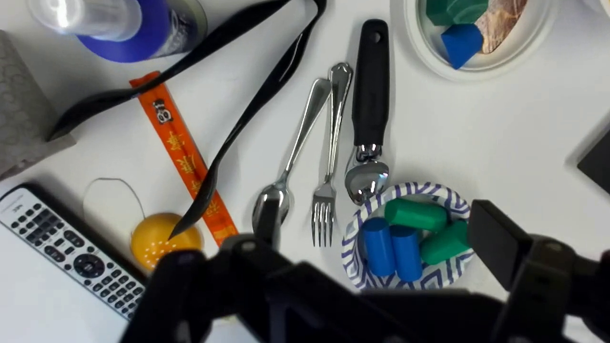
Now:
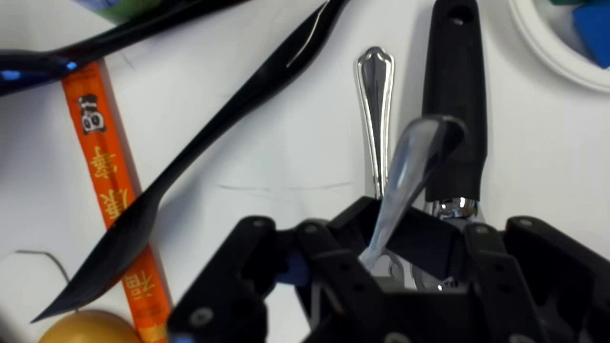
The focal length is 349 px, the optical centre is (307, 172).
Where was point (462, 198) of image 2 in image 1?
[373, 144]
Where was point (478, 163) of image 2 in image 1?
[383, 126]
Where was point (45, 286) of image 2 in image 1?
[122, 200]
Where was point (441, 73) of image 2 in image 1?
[365, 72]
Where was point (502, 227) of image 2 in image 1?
[398, 158]
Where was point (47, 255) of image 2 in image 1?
[120, 180]
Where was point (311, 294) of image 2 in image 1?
on the gripper
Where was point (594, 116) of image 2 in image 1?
[454, 94]
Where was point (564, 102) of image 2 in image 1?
[438, 85]
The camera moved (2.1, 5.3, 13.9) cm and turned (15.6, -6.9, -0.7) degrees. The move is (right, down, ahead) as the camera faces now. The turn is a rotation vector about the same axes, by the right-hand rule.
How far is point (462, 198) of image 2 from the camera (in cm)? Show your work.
Match in image 1: (373, 144)
Lens distortion: small
With the camera's turn undone = (373, 144) rotated by (-15.6, 6.9, 0.7) degrees = (419, 242)
Parallax in y = 242 - 198 = 44 px
Pixels from centre = 242 - 172 = 70 px
Depth = (focal length · move down - pixels from centre · move ahead) / parallax = (349 · 5.3 - 70 · 13.9) / 44 = (1849.7 - 973) / 44 = 876.7 / 44 = 19.9 cm
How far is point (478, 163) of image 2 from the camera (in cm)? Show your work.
Match in image 1: (383, 126)
Lens distortion: small
With the camera's turn undone = (383, 126) rotated by (-15.6, 6.9, 0.7) degrees = (429, 223)
Parallax in y = 223 - 163 = 60 px
Pixels from centre = 223 - 172 = 51 px
Depth = (focal length · move down - pixels from centre · move ahead) / parallax = (349 · 5.3 - 51 · 13.9) / 60 = (1849.7 - 708.9) / 60 = 1140.8 / 60 = 19.0 cm
